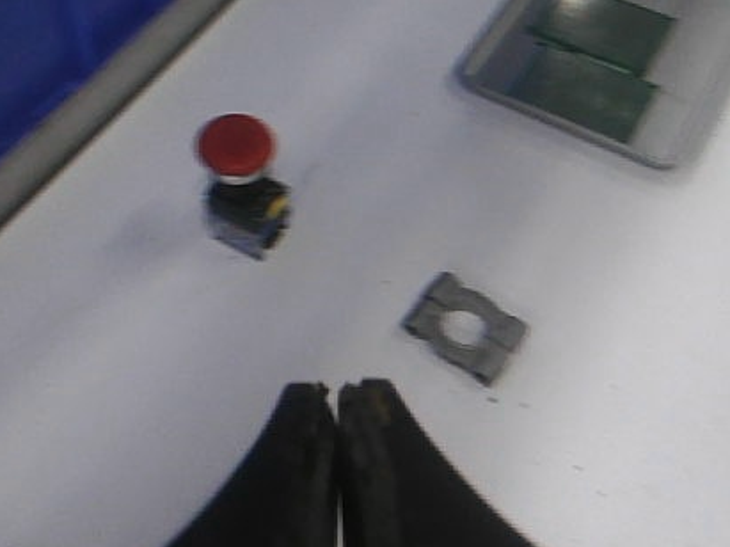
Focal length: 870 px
How far away from the viewer does point x=253, y=306 sit? I need it in cm. A rough figure will do. Tell me briefly. The image puts point x=253, y=306 at a depth of 46 cm.
Checking: how far is point x=286, y=158 from my camera right now? I need it in cm. A rough figure will do. Tell me briefly. The camera is separated from point x=286, y=158 by 52 cm.
Of point x=141, y=423 and point x=391, y=212, is the latter farther from the camera? yep
Compute the norm of the vector from point x=141, y=423 to point x=253, y=306. I need it in cm. A rough figure will do. Tell me briefly. The estimated distance from point x=253, y=306 to point x=141, y=423 is 8 cm.
How far is point x=260, y=375 from me, looking through this camera? I need it in cm. A rough figure will do. Tell me briefly. Point x=260, y=375 has a depth from the camera of 44 cm.
